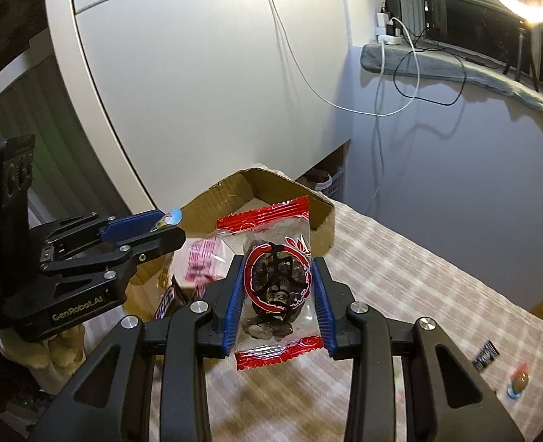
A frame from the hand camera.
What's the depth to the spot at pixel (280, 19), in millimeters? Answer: 340 millimeters.
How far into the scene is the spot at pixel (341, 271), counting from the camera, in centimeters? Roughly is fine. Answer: 27 centimeters.
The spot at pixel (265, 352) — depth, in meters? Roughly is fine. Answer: 0.10 meters.
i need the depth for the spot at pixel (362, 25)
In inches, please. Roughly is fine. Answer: 19 inches.
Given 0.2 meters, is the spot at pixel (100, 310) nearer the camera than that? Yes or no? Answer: Yes.
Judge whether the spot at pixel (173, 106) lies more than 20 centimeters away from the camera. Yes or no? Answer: Yes.
